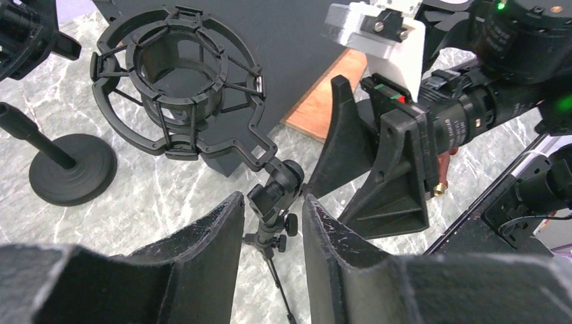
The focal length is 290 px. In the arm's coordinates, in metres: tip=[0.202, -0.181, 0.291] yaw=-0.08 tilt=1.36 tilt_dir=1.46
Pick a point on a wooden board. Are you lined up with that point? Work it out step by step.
Wooden board: pixel (308, 117)
Spot straight below the gripper: (271, 203)
Error right in the picture ≈ 0.081 m
Error up in the picture ≈ 0.244 m
Picture right, in the arm's axes = (cos(yaw), sin(yaw)) = (cos(-0.08), sin(-0.08)) = (0.997, -0.080)
Picture up, in the arm's axes = (-sin(yaw), cos(yaw)) = (0.080, 0.997)
Move = error right × picture right + error up × picture up = 0.081 × (0.997, -0.080) + 0.244 × (0.080, 0.997) = (0.100, 0.237) m
Goal = tip + move = (0.202, -0.181) + (0.100, 0.237) = (0.302, 0.056) m
Distance to move = √(0.100² + 0.237²) = 0.257 m
Lined up (within 0.02 m)? 0.257 ≥ 0.02, so no
